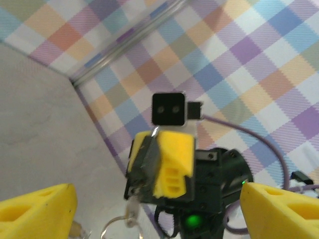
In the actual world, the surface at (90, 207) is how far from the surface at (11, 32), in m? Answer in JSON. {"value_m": 0.531}
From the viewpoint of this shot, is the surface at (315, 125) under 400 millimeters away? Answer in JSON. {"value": false}
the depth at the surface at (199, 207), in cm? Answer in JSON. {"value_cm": 18.2}
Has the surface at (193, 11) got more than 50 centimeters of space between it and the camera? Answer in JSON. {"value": true}
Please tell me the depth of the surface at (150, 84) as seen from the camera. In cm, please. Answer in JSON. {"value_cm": 83.4}
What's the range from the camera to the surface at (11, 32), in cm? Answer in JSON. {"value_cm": 55.2}
